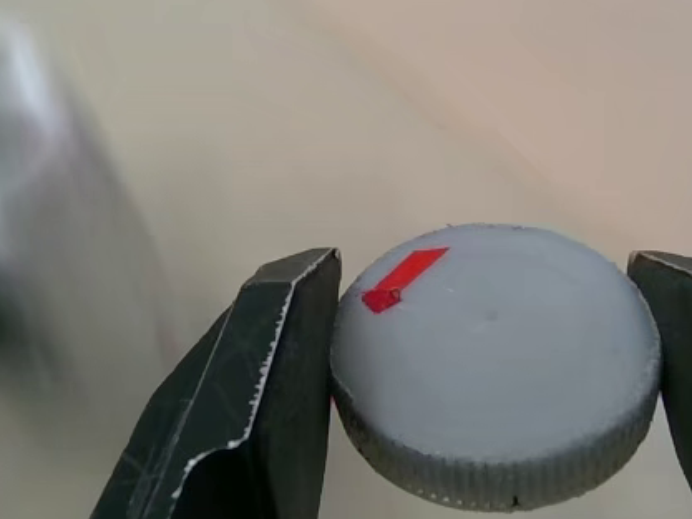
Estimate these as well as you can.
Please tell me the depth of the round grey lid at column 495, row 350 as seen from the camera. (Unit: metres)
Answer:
0.085 metres
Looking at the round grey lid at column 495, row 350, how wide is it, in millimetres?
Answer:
42 millimetres
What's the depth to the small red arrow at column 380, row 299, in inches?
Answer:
3.7 inches
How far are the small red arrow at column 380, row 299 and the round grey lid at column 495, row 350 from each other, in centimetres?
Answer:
1.9 centimetres
